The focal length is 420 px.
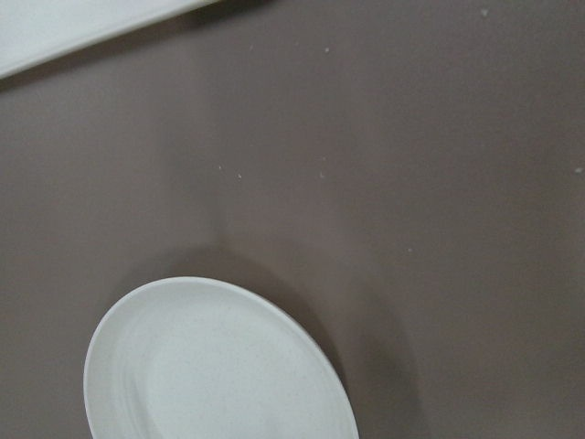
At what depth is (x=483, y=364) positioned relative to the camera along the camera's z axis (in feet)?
0.733

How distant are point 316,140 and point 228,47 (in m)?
0.076

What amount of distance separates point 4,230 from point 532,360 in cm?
37.4

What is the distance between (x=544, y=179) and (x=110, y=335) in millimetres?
283

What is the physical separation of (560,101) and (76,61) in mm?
287

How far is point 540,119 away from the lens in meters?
0.198

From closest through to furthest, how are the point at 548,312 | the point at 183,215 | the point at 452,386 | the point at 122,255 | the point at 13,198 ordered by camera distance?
the point at 548,312 → the point at 452,386 → the point at 183,215 → the point at 122,255 → the point at 13,198

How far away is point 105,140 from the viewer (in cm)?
28.4

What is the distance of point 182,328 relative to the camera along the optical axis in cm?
28.4

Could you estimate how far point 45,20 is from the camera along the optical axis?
0.281 metres

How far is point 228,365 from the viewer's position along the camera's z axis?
27.7cm

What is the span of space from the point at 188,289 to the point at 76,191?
0.114 meters

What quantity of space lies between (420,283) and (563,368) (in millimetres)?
80

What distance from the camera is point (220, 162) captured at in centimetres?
25.7

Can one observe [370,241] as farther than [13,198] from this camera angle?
No

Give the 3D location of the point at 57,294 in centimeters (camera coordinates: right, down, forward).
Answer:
(-18.1, 5.9, 32.3)

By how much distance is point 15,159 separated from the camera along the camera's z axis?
31.5cm

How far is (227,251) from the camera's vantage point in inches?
10.47

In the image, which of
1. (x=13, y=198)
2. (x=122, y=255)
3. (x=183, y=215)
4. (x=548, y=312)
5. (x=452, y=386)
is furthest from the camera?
(x=13, y=198)

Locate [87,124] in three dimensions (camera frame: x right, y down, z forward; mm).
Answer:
(-140, -63, 287)

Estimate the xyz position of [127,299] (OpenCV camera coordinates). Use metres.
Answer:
(-0.109, 0.053, 0.278)

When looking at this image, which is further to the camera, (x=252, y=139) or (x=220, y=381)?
(x=220, y=381)

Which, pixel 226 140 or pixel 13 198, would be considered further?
pixel 13 198
